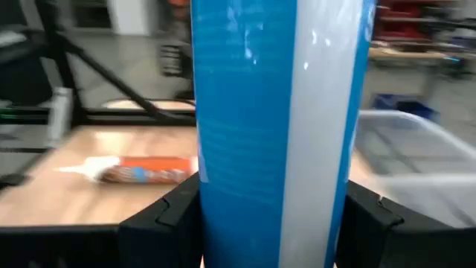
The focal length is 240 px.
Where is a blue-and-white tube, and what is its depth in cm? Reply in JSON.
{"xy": [281, 48], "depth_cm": 5.5}
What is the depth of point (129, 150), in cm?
56.4
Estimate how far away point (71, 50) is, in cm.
56.0
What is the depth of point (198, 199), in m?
0.076
